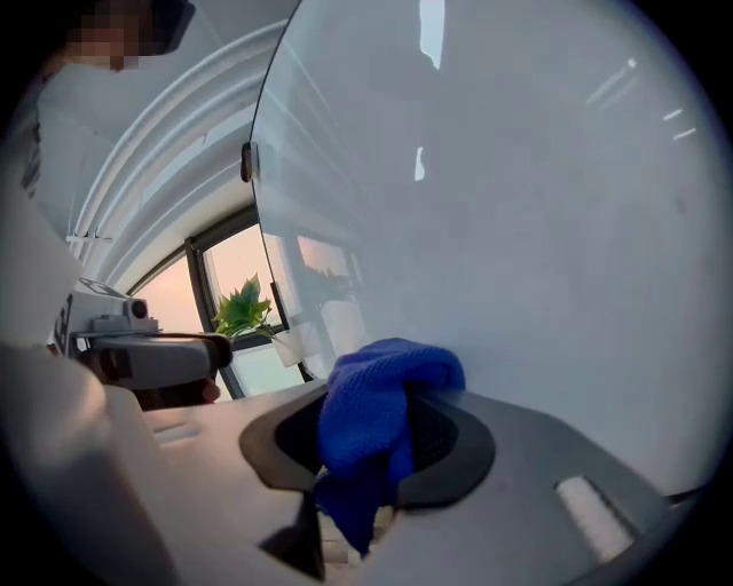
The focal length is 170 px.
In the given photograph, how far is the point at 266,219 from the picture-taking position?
1.478 feet

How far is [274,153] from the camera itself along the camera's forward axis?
0.294m

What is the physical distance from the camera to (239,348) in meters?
1.113

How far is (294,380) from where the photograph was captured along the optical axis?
114.1 centimetres

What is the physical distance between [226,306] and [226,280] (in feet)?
3.265

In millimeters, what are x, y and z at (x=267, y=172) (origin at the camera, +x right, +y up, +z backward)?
(-249, 303, -353)

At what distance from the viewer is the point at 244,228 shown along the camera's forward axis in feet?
3.470

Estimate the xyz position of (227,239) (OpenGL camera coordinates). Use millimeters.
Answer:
(-1028, 386, -1058)

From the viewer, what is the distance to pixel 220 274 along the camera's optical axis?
1.093 metres

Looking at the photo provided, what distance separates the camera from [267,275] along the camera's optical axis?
1.092m

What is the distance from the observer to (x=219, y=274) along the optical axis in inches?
43.02

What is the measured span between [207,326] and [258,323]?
3.779 ft
